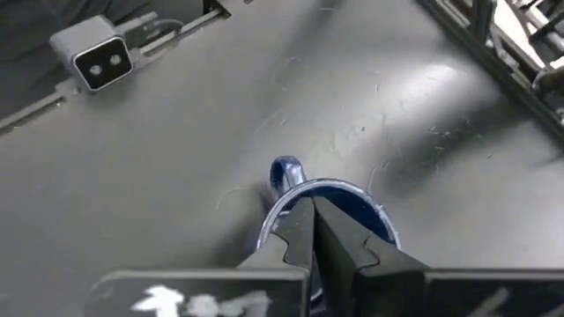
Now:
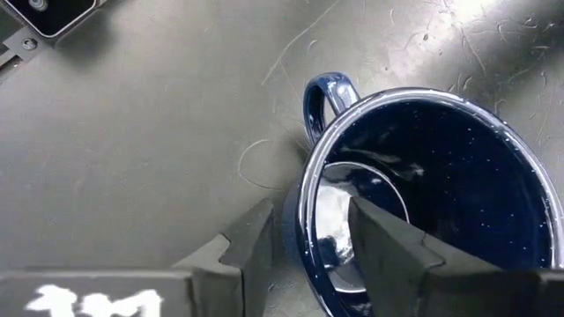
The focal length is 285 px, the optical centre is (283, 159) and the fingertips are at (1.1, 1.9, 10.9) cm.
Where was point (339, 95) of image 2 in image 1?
[292, 176]
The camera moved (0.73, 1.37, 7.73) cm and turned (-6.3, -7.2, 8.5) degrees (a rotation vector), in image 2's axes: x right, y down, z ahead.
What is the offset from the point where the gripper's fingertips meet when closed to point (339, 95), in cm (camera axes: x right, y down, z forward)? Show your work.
In image 1: (292, 176)
Lens distortion: small
Corrected for the turn = (292, 176) rotated by (6.3, 7.2, -8.5) degrees = (328, 141)
Shift in y = 141 - 95 = 46 px
Pixels from centre = 141 - 159 = -18 px
Depth = (focal length * move down - pixels from centre * move ahead) / shift = (285 * 1.37 - (-18) * 7.73) / 46 = (390.45 - (-139.14)) / 46 = 529.59 / 46 = 11.5 cm
Right of the camera = (x - centre x) * depth / focal length = (339 - 283) * 11.5 / 285 = 2.3 cm
Down from the camera = (y - centre y) * depth / focal length = (95 - 159) * 11.5 / 285 = -2.6 cm
Offset = (right, down, depth) - fingertips = (2.3, -2.6, 11.5) - (1.1, 1.9, 10.9) = (1.2, -4.5, 0.6) cm
Is that point where the fingertips would close? no
